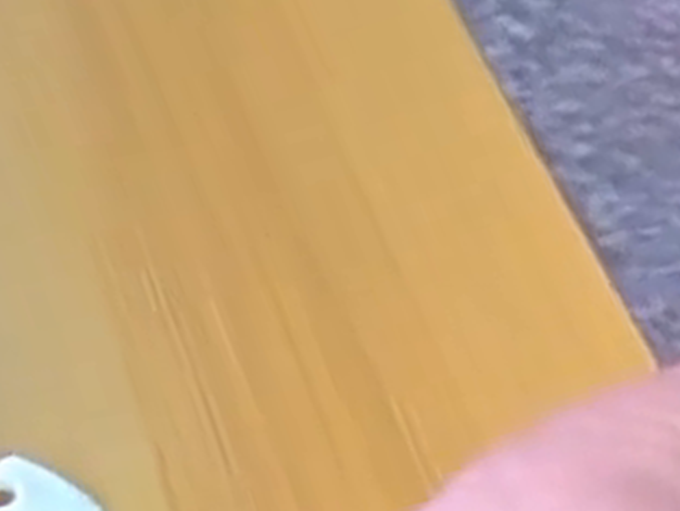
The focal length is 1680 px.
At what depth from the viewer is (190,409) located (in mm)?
238

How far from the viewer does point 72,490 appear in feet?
0.73

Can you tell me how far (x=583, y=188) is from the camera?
1033 millimetres

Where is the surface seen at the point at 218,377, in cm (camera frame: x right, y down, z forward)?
(-1.8, 1.8, 24.3)

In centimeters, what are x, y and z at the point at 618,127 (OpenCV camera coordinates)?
(17.7, -8.2, 107.6)

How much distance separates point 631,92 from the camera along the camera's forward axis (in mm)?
1103

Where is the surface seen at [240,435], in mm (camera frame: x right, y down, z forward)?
(-14, 25, 236)

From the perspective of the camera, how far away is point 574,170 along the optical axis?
104.6cm

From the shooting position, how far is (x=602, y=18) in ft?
3.82

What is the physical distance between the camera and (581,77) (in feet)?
3.65

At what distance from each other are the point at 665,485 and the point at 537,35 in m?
1.07

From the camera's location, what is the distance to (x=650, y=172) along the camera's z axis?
1.04 meters

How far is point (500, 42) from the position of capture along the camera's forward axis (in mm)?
1139
